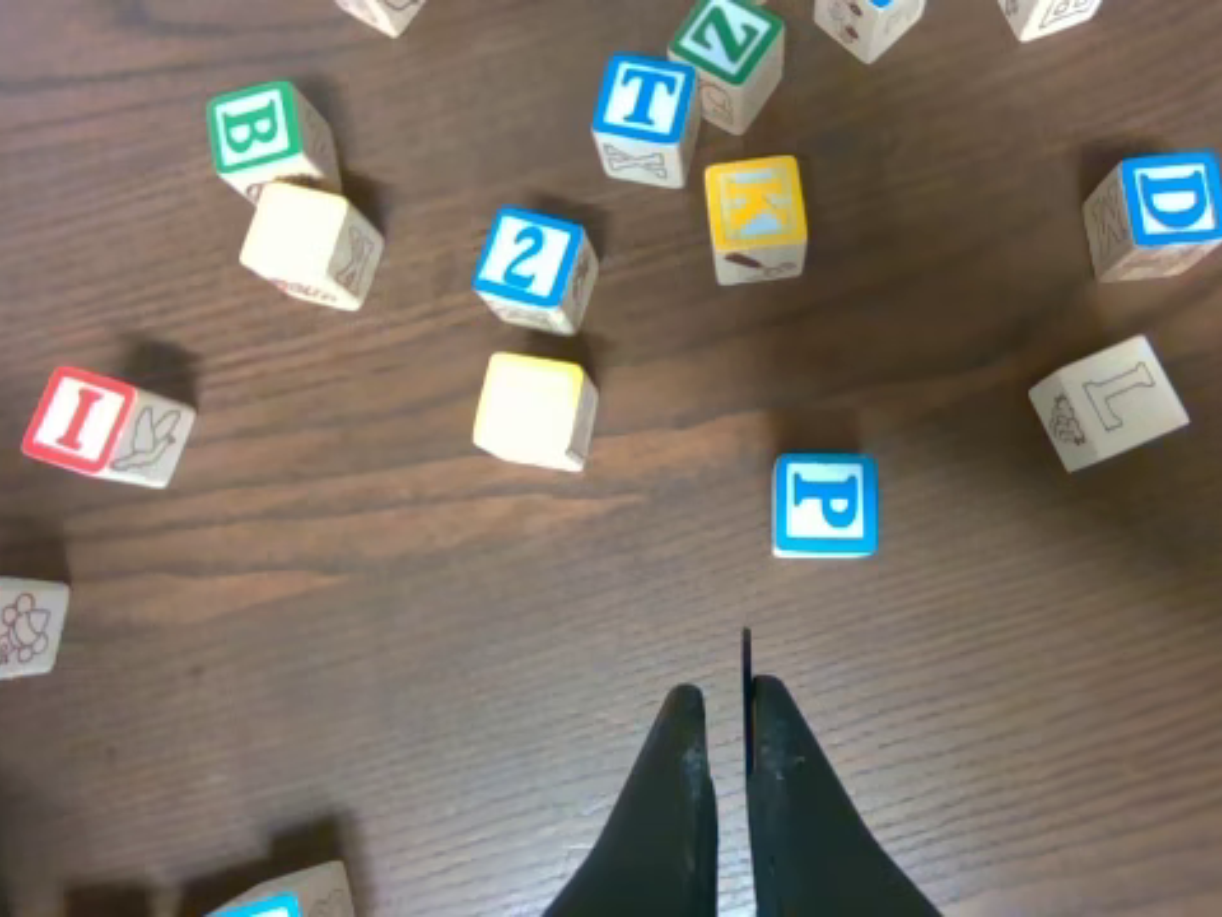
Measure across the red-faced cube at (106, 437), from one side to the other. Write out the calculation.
Actual size ≈ 3.0 cm
Opposite edges: (94, 475), (124, 386)
Size in pixels = √((124 - 94)² + (475 - 386)²) = 94 px
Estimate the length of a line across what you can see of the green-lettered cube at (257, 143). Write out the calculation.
Actual size ≈ 3.9 cm
Opposite edges: (211, 150), (330, 132)
Size in pixels = √((330 - 211)² + (150 - 132)²) = 120 px
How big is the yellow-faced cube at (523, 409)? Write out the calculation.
Actual size ≈ 3.4 cm
Opposite edges: (481, 402), (591, 421)
Size in pixels = √((591 - 481)² + (421 - 402)²) = 112 px
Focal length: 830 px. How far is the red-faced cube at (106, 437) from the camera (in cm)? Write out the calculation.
Depth = focal length × actual size / size in pixels = 830 × 3.0 / 94 = 26.5 cm
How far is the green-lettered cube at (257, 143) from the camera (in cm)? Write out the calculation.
Depth = focal length × actual size / size in pixels = 830 × 3.9 / 120 = 27.0 cm
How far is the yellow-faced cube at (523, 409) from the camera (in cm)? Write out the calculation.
Depth = focal length × actual size / size in pixels = 830 × 3.4 / 112 = 25.2 cm
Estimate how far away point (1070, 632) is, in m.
0.266
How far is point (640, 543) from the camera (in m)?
0.277
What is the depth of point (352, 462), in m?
0.287
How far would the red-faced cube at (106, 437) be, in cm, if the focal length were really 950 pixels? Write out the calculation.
Depth = focal length × actual size / size in pixels = 950 × 3.0 / 94 = 30.3 cm
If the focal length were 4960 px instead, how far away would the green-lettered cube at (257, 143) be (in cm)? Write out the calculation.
Depth = focal length × actual size / size in pixels = 4960 × 3.9 / 120 = 161.2 cm
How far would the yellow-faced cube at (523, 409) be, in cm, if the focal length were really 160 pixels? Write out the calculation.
Depth = focal length × actual size / size in pixels = 160 × 3.4 / 112 = 4.9 cm
